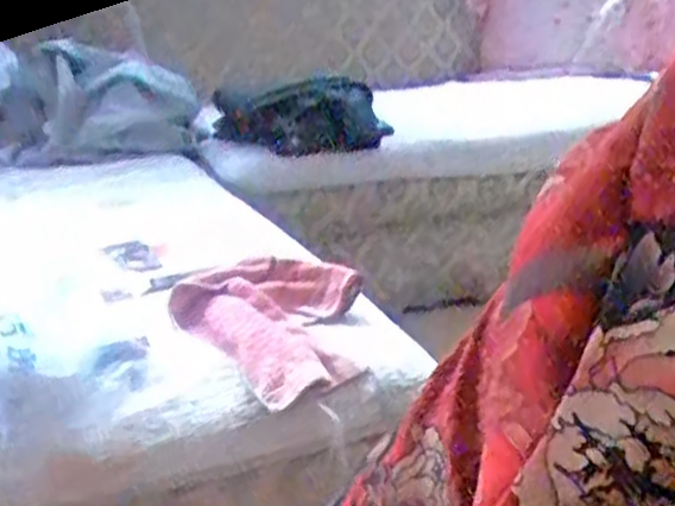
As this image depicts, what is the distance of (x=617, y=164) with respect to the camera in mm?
214

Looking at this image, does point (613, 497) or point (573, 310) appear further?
point (573, 310)

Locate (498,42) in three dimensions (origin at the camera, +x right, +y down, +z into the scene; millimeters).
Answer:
(518, -679, 2756)

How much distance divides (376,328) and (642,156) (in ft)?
2.469

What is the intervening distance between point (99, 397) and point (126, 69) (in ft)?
3.256

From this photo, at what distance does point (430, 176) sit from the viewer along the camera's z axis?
1925 mm

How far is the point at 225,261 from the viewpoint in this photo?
1.913 metres

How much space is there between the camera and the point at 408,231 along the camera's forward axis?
1874 millimetres

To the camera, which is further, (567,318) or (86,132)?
(86,132)

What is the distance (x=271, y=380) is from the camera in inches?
29.65

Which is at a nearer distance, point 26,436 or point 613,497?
point 613,497

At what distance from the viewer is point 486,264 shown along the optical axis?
203.1cm

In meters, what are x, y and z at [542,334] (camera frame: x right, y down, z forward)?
(0.052, 0.021, 0.219)

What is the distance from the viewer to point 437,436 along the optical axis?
270 mm

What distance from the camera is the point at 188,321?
0.878 metres

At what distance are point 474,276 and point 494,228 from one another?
139 millimetres

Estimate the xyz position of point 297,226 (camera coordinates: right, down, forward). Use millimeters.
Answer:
(-84, -57, 1814)

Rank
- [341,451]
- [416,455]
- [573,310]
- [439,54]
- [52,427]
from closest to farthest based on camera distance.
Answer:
[573,310] → [416,455] → [52,427] → [341,451] → [439,54]

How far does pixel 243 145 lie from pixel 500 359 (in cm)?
150.3

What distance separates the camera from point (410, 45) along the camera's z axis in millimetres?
2417

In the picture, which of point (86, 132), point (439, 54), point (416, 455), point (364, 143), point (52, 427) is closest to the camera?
point (416, 455)

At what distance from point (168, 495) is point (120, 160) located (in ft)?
3.552

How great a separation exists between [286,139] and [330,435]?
0.976 metres
